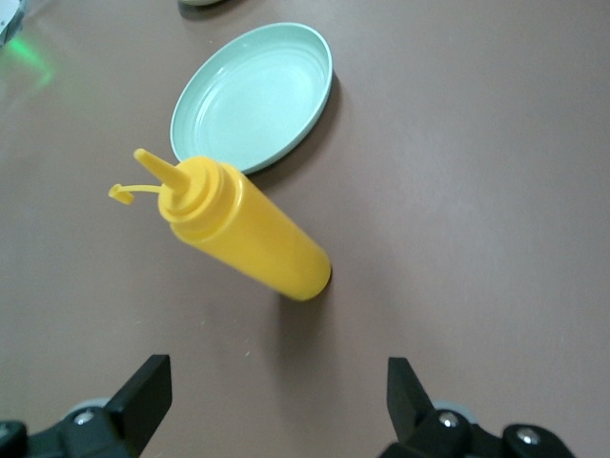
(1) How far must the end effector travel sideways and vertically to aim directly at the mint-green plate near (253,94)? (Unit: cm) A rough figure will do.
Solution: left: 5 cm / up: 18 cm
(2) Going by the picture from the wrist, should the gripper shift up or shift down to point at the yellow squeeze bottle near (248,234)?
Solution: up
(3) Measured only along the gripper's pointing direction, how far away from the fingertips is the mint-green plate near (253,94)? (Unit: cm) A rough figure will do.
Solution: 28 cm
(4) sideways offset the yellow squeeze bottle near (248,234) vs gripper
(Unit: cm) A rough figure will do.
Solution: left: 2 cm
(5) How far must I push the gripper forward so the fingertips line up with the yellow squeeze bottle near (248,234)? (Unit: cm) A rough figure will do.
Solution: 4 cm
